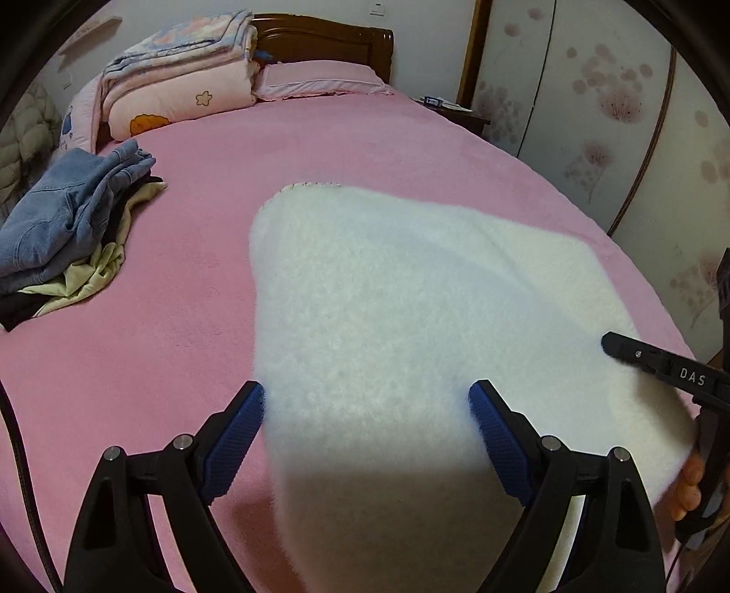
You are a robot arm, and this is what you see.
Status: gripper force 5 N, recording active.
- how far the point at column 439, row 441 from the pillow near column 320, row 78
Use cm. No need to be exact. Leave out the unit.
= 141
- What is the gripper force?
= The gripper force is 5 N.
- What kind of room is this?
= A bedroom.
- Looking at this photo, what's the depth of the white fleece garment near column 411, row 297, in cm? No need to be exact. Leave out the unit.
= 14
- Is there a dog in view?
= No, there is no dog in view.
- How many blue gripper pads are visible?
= Two blue gripper pads are visible.
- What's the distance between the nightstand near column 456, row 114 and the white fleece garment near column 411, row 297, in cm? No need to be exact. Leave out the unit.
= 157
